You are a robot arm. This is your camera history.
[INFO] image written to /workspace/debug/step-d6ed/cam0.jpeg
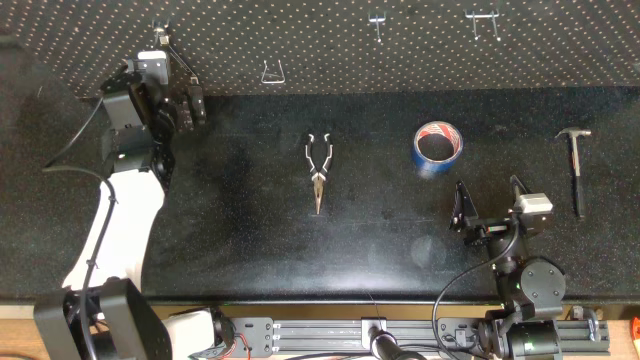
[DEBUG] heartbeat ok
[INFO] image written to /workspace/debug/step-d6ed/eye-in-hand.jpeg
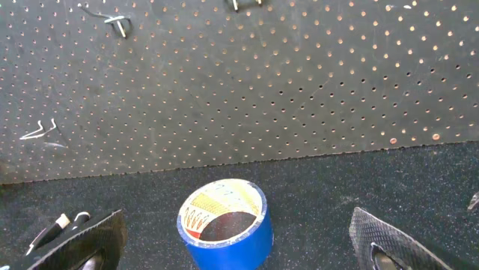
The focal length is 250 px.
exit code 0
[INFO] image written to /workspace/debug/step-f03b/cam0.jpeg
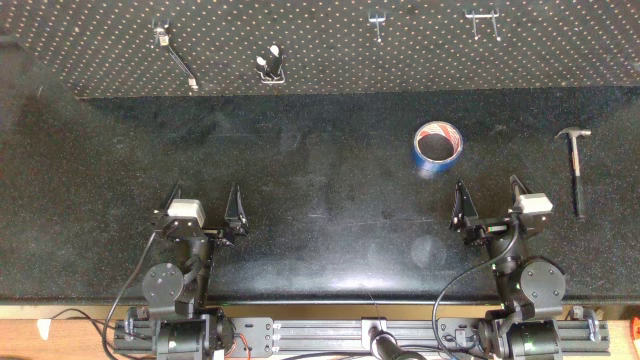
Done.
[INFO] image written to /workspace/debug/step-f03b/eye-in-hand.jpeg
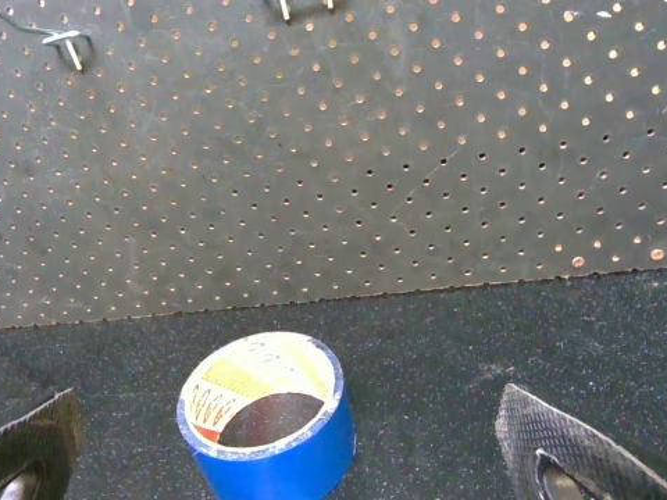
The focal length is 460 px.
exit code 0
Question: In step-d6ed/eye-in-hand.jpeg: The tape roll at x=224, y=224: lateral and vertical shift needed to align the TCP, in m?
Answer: 0.019 metres to the left, 0.151 metres down

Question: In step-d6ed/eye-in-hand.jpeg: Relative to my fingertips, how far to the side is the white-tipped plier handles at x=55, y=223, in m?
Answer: 0.267 metres to the left

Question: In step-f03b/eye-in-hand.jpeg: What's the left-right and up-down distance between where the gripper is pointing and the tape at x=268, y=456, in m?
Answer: 0.011 metres to the left, 0.110 metres down

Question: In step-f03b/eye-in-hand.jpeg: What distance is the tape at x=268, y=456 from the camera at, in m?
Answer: 0.213 metres

